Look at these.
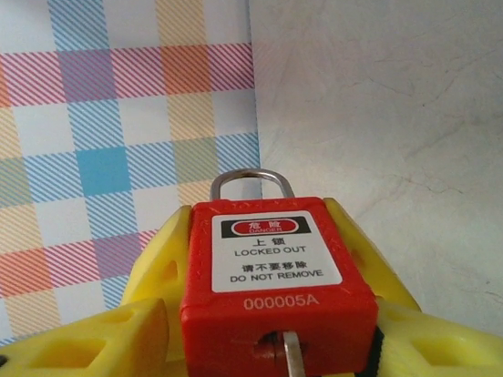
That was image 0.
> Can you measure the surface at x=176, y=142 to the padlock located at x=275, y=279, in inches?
25.6
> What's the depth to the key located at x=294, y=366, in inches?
2.6
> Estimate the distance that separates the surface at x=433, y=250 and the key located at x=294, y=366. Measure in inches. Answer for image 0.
9.7
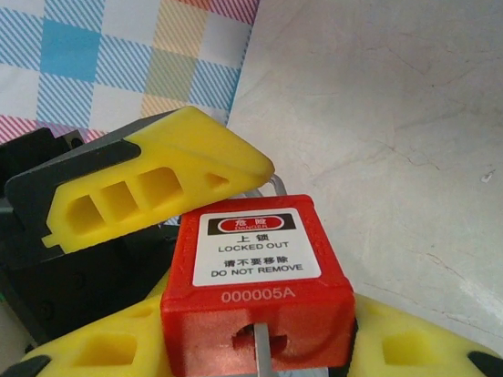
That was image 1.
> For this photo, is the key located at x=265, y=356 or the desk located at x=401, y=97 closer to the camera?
key
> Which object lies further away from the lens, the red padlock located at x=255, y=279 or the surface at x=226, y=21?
surface at x=226, y=21
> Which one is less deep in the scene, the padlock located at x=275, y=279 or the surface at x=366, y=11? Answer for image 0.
padlock located at x=275, y=279
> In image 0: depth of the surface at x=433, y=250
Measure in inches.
10.8
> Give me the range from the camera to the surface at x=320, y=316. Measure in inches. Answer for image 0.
2.6
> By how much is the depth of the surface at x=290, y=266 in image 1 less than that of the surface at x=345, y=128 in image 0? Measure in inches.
11.6
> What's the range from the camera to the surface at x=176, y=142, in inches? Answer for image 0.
27.4
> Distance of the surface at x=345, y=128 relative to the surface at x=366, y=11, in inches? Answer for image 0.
4.4
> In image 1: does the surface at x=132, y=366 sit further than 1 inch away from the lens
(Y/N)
Y
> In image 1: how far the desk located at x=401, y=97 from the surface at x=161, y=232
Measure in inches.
9.8
